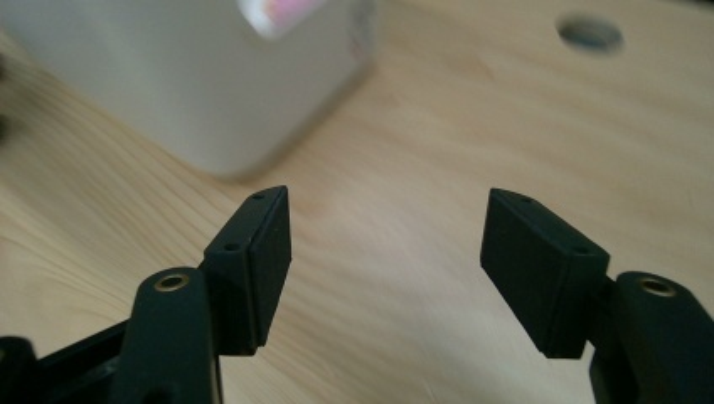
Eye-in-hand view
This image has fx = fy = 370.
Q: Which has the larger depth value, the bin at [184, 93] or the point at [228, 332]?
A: The bin at [184, 93].
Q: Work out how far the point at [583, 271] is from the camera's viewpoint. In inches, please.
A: About 2.8 in.
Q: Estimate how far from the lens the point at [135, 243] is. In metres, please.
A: About 0.208 m.
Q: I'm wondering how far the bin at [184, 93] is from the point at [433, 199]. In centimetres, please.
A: About 14.1 cm.
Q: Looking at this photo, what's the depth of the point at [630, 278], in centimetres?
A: About 6.9 cm.
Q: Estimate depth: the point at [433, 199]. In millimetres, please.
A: About 214 mm.
